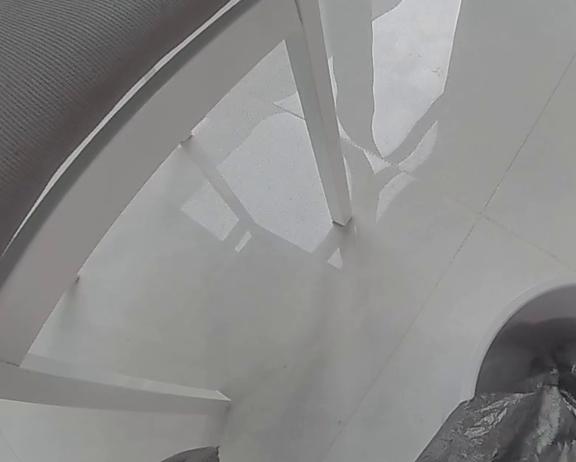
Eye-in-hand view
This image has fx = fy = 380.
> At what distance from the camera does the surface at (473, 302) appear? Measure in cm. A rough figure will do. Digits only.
49
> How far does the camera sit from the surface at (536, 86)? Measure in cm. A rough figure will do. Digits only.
64
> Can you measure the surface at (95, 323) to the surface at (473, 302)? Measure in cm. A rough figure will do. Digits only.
61
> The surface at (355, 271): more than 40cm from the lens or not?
yes
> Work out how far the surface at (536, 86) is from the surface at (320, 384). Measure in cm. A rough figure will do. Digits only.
70
